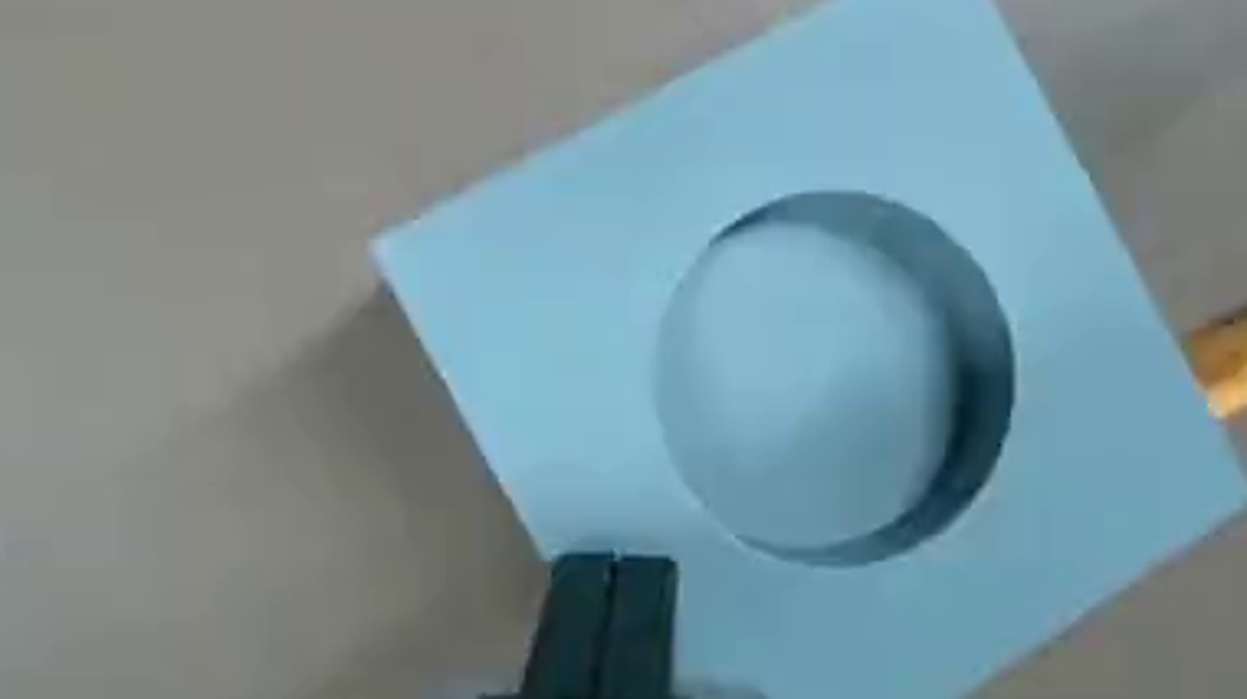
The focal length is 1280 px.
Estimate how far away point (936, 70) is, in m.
0.17
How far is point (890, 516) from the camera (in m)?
0.18
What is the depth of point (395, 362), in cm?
23.8
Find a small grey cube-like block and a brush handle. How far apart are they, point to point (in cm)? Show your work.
Small grey cube-like block: at (884, 126), depth ≈ 17.2 cm
Brush handle: at (1242, 349), depth ≈ 25.2 cm
Offset in the image plane ≈ 9.2 cm
Depth offset = 25.2 − 17.2 = 8.0 cm
Total distance = √(offset in the image plane² + depth offset²) = √(9.2² + 8.0²) = 12.2 cm
